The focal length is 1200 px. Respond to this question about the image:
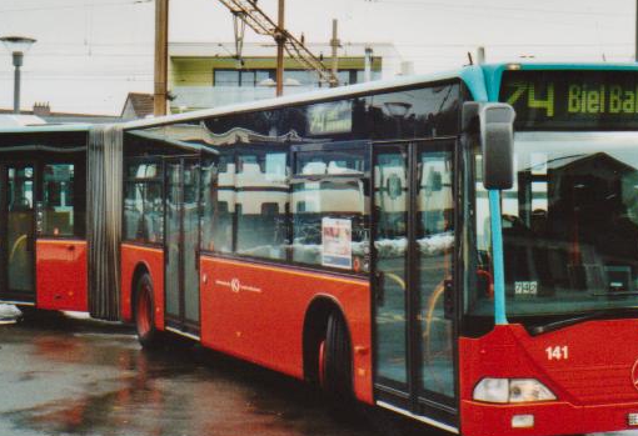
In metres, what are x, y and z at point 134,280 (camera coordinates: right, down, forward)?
(-2.40, 0.81, 15.69)

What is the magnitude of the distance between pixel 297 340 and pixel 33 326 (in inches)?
328

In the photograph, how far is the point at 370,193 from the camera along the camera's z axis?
372 inches

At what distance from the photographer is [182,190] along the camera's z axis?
45.6 ft

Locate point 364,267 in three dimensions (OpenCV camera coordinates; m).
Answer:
(0.36, 0.40, 9.53)

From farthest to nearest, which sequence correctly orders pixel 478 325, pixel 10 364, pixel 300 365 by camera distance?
pixel 10 364
pixel 300 365
pixel 478 325

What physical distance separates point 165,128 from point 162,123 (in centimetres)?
20

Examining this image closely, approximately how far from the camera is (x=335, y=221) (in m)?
10.1

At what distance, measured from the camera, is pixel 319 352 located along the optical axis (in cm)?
1058

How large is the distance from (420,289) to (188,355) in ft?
21.6

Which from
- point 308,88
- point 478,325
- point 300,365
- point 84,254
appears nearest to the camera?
point 478,325

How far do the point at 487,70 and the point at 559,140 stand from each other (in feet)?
2.19

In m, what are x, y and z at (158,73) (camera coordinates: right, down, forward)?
(-2.88, -2.60, 21.45)

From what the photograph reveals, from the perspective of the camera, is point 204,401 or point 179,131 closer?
point 204,401

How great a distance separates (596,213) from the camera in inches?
313

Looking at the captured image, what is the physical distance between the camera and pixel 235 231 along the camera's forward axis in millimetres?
12249

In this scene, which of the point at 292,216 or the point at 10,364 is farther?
the point at 10,364

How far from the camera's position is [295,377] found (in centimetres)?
1203

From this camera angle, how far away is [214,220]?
1285cm

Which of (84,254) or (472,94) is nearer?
(472,94)

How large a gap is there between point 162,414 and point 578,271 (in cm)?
435

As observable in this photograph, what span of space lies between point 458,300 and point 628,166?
147 centimetres

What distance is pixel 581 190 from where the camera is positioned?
313 inches
